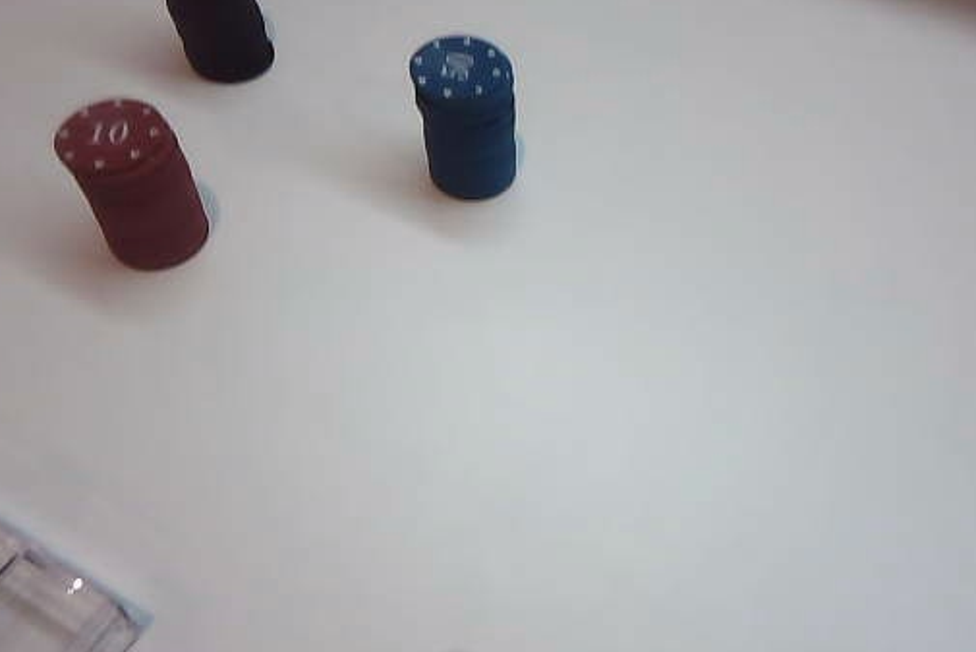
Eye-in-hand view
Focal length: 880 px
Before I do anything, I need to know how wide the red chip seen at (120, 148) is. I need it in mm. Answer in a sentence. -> From the image, the width of the red chip seen at (120, 148) is estimated at 38 mm.
